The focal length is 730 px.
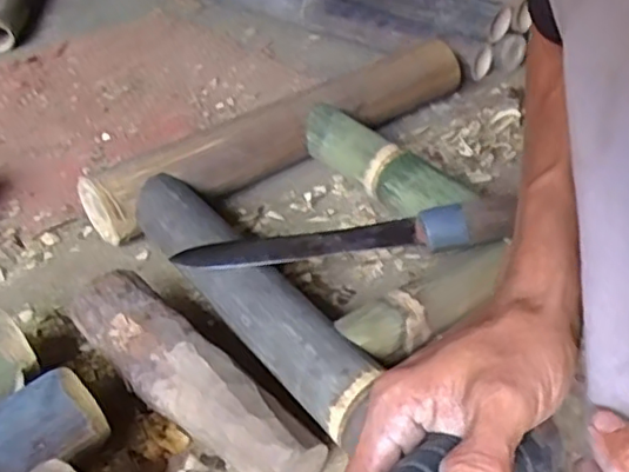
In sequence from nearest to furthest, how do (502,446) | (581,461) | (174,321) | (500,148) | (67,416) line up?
(502,446) < (581,461) < (67,416) < (174,321) < (500,148)

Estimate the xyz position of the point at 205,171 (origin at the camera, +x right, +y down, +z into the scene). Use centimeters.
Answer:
(-11.5, -6.8, 76.0)

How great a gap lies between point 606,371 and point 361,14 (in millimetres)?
872

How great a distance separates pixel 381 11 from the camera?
3.418 ft

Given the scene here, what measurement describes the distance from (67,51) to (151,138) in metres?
0.33

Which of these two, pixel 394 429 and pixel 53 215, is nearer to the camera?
pixel 394 429

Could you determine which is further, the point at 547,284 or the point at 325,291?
the point at 325,291

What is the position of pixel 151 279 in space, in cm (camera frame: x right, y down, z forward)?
(-16.4, 4.4, 73.2)

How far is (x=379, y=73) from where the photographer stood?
0.89 meters

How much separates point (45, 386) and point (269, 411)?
6.36 inches

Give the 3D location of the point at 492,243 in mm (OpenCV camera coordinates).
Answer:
(152, 6, 620)

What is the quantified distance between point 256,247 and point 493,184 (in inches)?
12.32

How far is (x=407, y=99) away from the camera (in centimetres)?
89.5

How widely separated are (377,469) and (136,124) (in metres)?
0.76

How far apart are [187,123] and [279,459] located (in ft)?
1.86

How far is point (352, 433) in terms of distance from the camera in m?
0.50

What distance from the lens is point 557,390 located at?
272 mm

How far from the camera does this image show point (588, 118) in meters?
0.21

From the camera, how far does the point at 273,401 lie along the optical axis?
53.6cm

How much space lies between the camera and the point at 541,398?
0.27 m

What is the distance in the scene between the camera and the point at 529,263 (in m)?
0.31

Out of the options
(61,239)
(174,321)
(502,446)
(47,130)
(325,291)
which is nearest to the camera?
(502,446)

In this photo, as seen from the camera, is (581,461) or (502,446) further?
(581,461)
